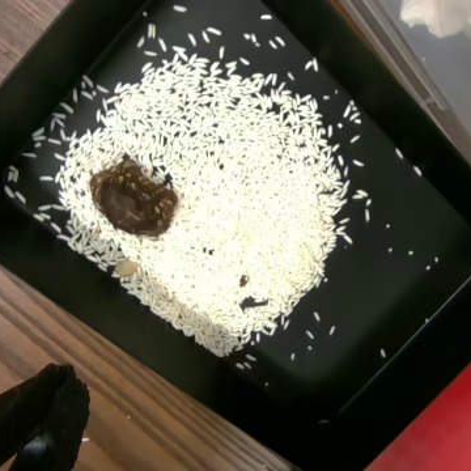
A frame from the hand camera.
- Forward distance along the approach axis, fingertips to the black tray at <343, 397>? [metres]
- About 0.138 m along the axis.
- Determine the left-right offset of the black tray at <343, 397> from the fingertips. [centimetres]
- It comes to 3.6 cm to the right.
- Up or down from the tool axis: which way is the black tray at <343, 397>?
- Move down.
